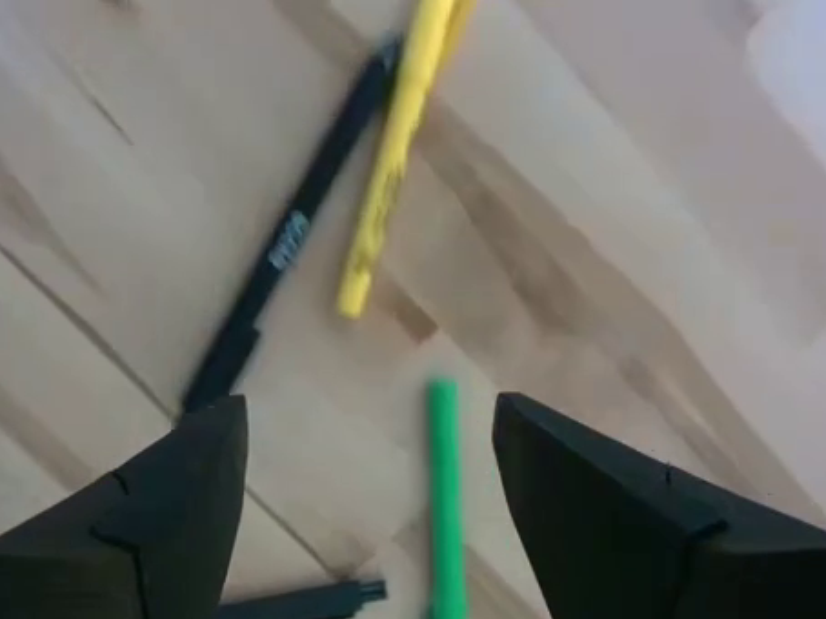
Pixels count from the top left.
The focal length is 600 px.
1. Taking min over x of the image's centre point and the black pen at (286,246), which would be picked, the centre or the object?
The object
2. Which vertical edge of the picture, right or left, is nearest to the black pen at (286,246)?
Left
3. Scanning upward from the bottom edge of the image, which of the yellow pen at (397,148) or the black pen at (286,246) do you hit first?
The black pen
